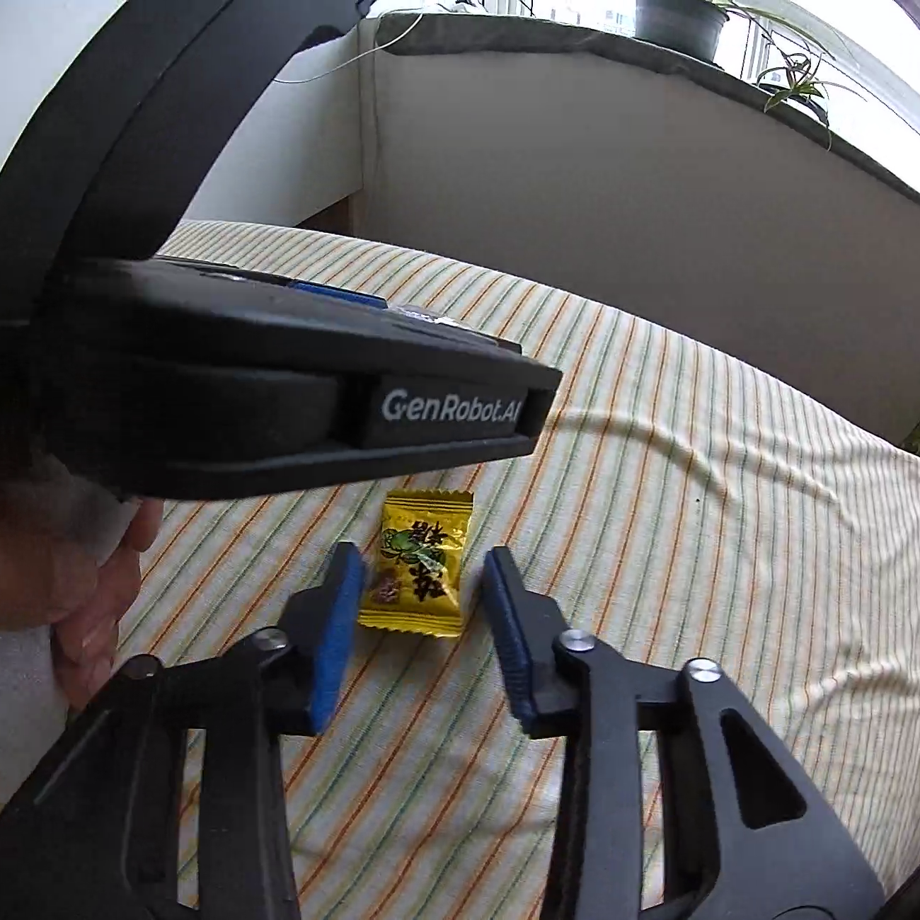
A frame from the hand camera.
Splitting the image down the middle and listing items per half, on which half's list, right or left, does the striped cloth located at column 691, row 509 not appear?

Left

Gust hitting the striped cloth located at column 691, row 509 on its outward-facing side: would it move right or left in the photo?

Left

